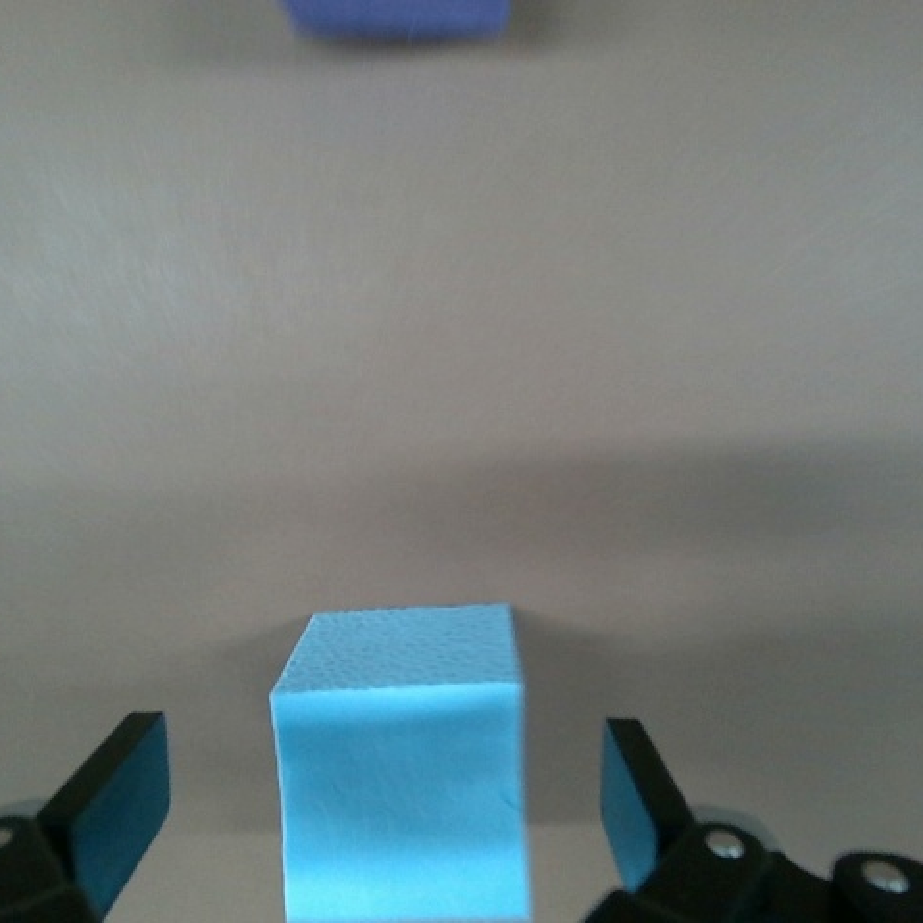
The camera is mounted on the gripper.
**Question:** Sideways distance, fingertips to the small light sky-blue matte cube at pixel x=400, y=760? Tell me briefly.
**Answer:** About 2 mm to the right.

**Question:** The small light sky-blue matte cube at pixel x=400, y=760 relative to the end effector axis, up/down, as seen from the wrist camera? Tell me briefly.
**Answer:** 2 mm down relative to the gripper axis.

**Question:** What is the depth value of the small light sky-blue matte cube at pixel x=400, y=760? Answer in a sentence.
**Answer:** Its depth is about 156 mm.

